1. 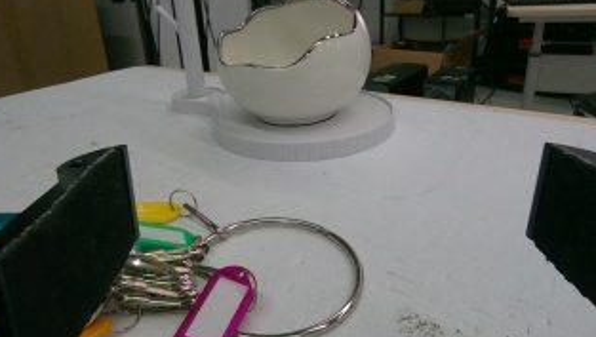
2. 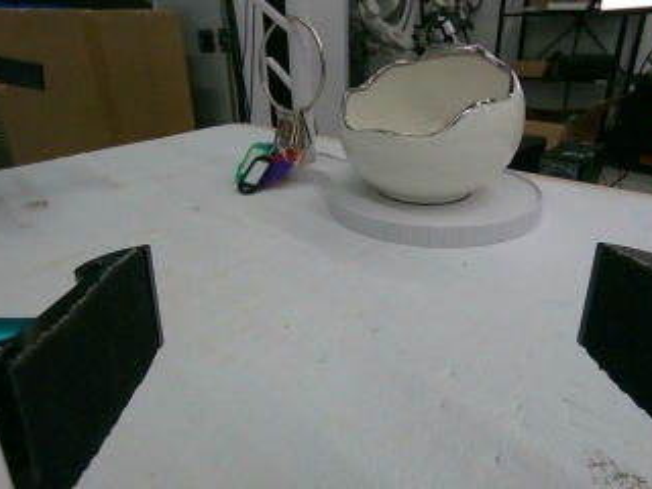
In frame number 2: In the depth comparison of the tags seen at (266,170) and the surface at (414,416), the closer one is the surface at (414,416).
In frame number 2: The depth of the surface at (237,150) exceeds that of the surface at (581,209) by 227 mm.
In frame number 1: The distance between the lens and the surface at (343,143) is 320 mm.
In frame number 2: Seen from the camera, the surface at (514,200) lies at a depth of 331 mm.
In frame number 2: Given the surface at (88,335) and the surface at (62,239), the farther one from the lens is the surface at (62,239).
